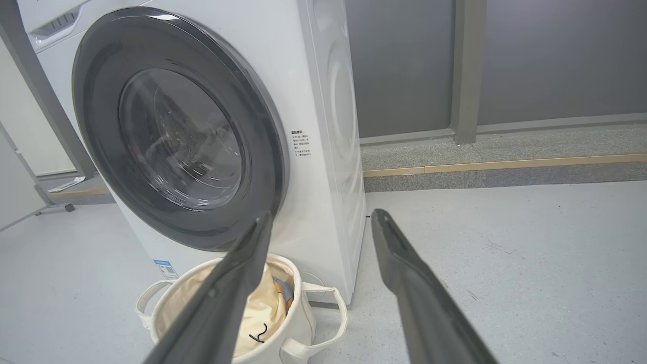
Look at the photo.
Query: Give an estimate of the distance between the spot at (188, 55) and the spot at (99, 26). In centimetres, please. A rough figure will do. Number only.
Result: 18
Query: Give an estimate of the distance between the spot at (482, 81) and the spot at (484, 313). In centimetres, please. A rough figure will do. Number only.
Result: 110
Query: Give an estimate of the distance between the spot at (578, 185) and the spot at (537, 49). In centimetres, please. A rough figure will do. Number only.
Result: 63
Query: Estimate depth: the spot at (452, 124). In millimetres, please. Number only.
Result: 1320
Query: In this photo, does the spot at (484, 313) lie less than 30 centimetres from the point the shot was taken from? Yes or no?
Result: no
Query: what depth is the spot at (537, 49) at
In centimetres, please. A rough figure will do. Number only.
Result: 110
